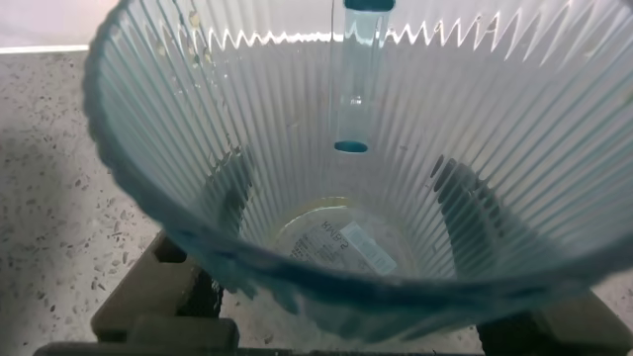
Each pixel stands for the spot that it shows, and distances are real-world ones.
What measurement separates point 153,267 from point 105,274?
9.9cm

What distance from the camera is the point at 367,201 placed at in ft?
0.535

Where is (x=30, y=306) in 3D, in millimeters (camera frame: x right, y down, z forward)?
(-128, 56, 143)

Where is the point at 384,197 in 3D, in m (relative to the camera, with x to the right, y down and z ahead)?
(0.035, 0.008, 0.159)

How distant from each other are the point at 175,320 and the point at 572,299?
0.279ft

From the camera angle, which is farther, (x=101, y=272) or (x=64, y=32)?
(x=64, y=32)

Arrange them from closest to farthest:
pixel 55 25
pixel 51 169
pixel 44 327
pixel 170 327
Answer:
pixel 170 327, pixel 44 327, pixel 51 169, pixel 55 25

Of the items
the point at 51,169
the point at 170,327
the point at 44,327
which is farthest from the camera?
the point at 51,169

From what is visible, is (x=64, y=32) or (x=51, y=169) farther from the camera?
(x=64, y=32)

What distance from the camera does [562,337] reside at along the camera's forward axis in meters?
0.065

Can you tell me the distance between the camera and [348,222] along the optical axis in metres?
0.161

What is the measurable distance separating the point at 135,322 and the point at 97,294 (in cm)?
10.9

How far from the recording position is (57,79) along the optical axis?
0.203m

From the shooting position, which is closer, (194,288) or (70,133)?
(194,288)

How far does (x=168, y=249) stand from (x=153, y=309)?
0.018 m

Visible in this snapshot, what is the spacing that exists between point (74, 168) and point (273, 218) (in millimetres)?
119

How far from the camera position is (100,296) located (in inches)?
5.75

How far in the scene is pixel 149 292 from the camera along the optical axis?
0.231 ft

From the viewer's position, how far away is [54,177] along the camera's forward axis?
17.3 cm

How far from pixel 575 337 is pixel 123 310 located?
9.2 centimetres

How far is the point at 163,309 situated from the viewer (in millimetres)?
68

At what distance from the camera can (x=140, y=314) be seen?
2.54 inches

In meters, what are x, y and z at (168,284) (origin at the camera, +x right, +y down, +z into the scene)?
(-0.034, 0.024, 0.073)
